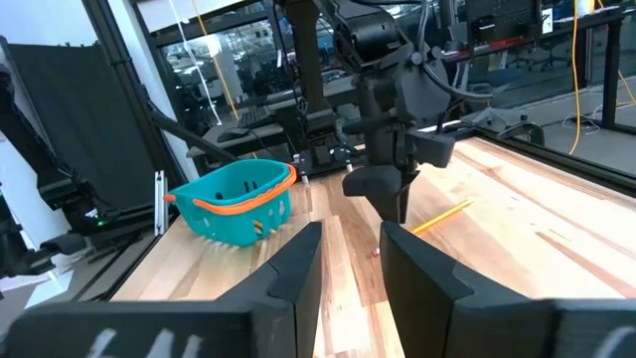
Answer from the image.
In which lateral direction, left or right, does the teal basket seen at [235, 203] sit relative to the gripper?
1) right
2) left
2
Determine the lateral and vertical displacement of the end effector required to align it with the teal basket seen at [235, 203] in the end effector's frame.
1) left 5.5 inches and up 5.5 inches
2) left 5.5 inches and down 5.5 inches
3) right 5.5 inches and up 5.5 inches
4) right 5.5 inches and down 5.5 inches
2
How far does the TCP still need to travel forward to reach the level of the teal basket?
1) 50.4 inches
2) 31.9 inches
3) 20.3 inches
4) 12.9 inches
4
